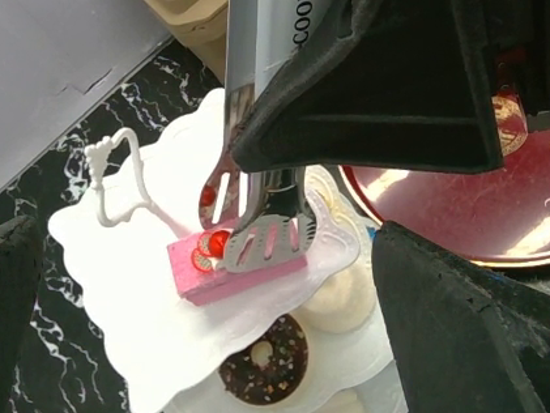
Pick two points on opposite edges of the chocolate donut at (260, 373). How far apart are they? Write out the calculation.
Actual size: about 6.2 cm
Opposite edges: (234, 395), (306, 339)
Size in the image = sqrt((306 - 234)^2 + (395 - 339)^2) = 91 px
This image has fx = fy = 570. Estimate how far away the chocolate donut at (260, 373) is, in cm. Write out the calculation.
Distance from the camera = focal length * actual size / size in the image = 570 * 6.2 / 91 = 38.8 cm
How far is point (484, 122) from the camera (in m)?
0.140
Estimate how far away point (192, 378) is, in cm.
29.0
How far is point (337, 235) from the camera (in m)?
0.296
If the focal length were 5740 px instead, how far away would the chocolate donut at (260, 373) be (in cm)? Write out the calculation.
Distance from the camera = focal length * actual size / size in the image = 5740 * 6.2 / 91 = 391.1 cm
